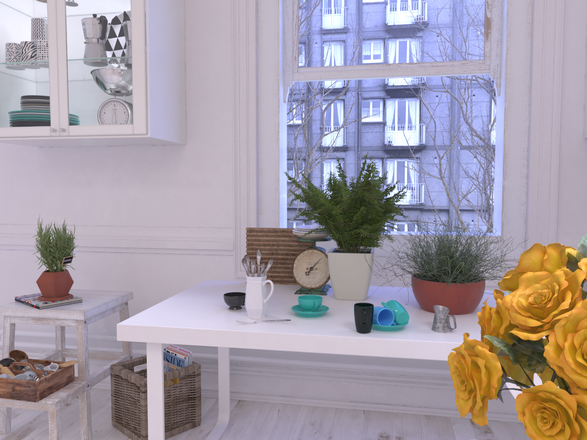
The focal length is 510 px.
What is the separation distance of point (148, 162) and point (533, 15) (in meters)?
1.89

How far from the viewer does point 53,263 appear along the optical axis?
6.93ft

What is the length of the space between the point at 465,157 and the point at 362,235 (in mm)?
4037

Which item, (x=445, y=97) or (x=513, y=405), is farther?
(x=445, y=97)

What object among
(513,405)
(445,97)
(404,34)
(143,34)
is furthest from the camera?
(445,97)

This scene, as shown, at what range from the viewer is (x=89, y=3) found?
2124 millimetres

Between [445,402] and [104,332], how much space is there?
173 cm

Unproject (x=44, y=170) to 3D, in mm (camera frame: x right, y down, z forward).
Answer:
(-1297, -259, 2654)

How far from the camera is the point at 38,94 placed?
219cm

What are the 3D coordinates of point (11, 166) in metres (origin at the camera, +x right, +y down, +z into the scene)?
(-1.49, -0.28, 2.69)

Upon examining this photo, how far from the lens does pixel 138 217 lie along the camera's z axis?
2.57 m

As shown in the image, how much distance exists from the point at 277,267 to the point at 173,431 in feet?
2.62

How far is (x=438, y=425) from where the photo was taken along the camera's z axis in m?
2.19

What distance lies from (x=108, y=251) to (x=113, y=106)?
2.71ft

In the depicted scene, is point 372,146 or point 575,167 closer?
point 575,167

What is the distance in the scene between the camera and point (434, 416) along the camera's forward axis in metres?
2.28

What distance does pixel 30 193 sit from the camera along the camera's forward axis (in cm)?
268

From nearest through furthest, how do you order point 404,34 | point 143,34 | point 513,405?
point 143,34 → point 513,405 → point 404,34

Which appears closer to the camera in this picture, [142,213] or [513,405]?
[513,405]

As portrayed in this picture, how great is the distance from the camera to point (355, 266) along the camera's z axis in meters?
1.79

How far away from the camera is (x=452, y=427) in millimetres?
2178

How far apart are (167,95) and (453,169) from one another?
3.93 meters

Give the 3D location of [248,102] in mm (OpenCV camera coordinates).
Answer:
(-215, -560, 2429)
